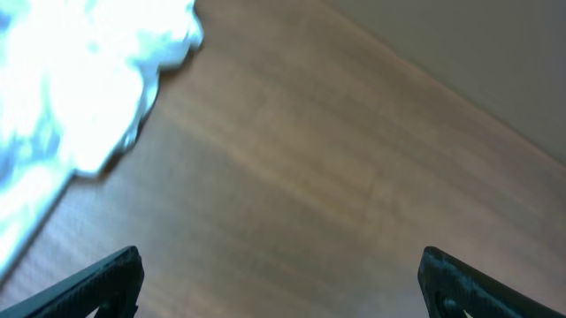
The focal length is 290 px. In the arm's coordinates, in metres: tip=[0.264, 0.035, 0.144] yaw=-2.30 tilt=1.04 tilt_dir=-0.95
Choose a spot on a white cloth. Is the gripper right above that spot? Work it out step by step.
White cloth: at (87, 49)
Where the gripper would land: (208, 301)
Offset right in the picture: about -0.137 m
Offset up in the picture: about 0.186 m
Picture right, in the arm's axes = (cos(yaw), sin(yaw)) = (cos(-2.30), sin(-2.30)) = (-0.666, -0.746)
Picture up, in the arm's axes = (-sin(yaw), cos(yaw)) = (0.746, -0.666)
Move = offset right * picture right + offset up * picture up = -0.137 * (-0.666, -0.746) + 0.186 * (0.746, -0.666) = (0.230, -0.022) m
Target = tip + move = (0.264, 0.035) + (0.230, -0.022) = (0.494, 0.013) m
Distance to move = sqrt(0.230^2 + (-0.022)^2) = 0.231 m
Lined up (within 0.02 m)? 0.231 >= 0.02, so no
